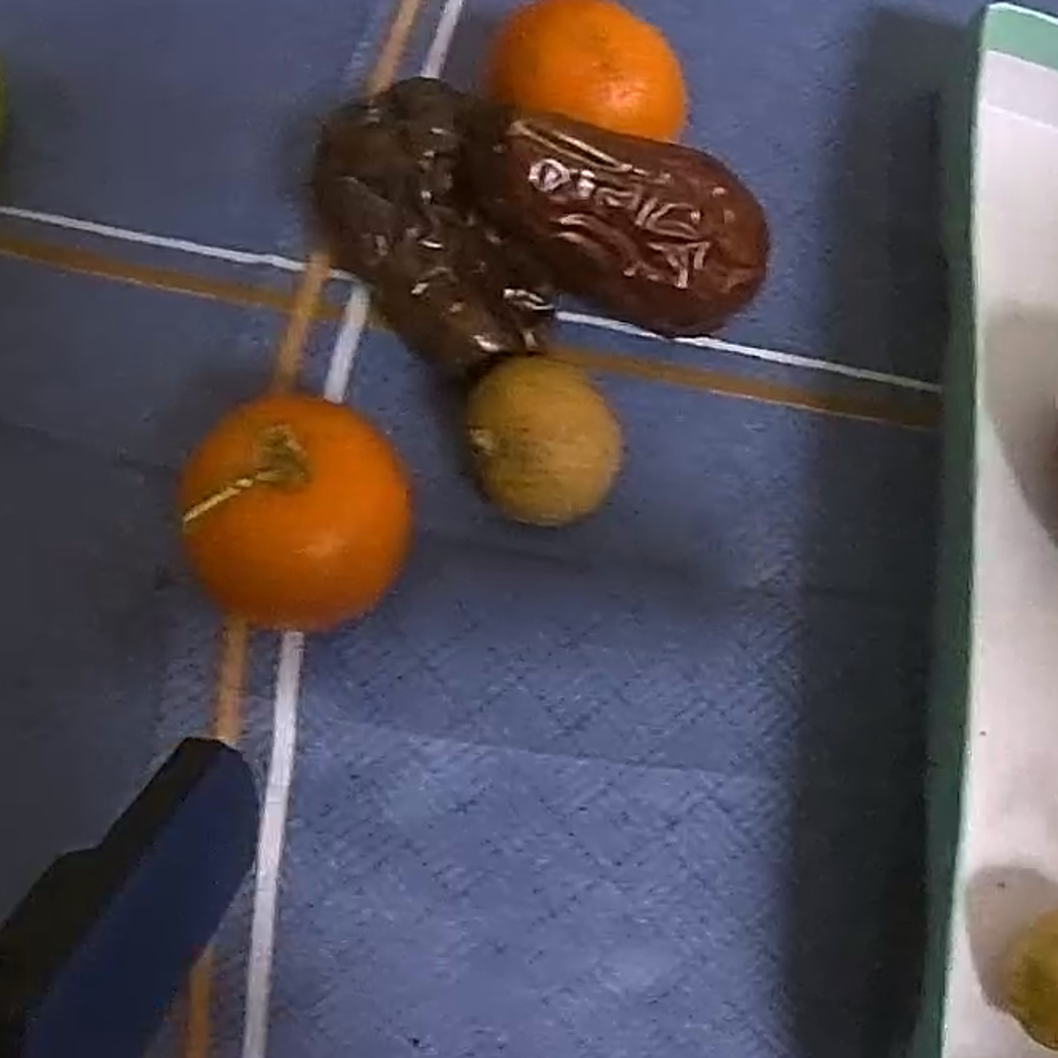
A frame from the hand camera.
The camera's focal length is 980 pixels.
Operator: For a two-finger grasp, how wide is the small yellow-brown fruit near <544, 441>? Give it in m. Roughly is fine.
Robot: around 0.02 meters
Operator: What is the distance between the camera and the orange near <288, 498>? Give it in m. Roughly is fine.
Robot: around 0.13 meters
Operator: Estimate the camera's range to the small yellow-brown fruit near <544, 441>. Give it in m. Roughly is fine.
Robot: around 0.14 meters
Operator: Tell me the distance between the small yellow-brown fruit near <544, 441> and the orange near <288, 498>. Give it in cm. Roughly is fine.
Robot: around 4 centimeters
